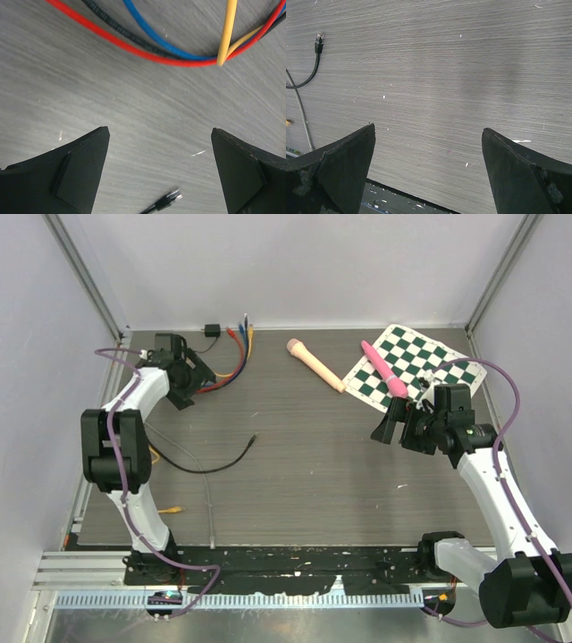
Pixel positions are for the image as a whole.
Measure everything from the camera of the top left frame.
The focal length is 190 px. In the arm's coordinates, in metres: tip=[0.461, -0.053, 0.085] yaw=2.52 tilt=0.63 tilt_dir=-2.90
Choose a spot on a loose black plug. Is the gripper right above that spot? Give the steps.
Loose black plug: pixel (169, 199)
Going straight down, the gripper lands at: (132, 100)
Offset right in the image ≈ 0.051 m
Offset up in the image ≈ -0.175 m
Image right, in the arm's axes = (cos(yaw), sin(yaw)) = (cos(2.52), sin(2.52)) = (-0.813, 0.582)
Image up, in the arm's axes = (-sin(yaw), cos(yaw)) = (-0.582, -0.813)
Move = offset right * image right + offset up * image up = 0.051 * (-0.813, 0.582) + (-0.175) * (-0.582, -0.813) = (0.060, 0.172) m
Target = tip + move = (0.461, -0.053) + (0.060, 0.172) = (0.521, 0.119) m
Length of the move = sqrt(0.060^2 + 0.172^2) = 0.182 m
Lined up (within 0.02 m)? 0.182 >= 0.02, so no
